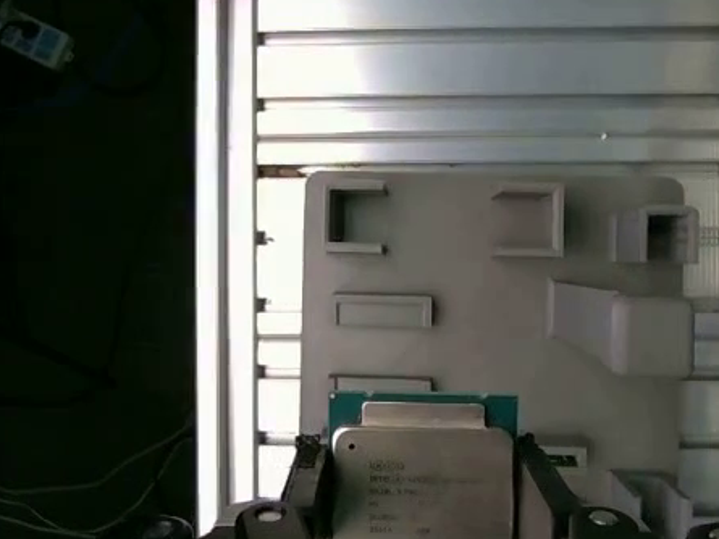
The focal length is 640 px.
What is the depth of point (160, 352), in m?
1.22
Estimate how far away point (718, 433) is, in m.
0.37
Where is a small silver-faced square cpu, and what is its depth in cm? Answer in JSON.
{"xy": [424, 473], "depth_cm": 14.5}
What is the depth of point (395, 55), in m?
0.38
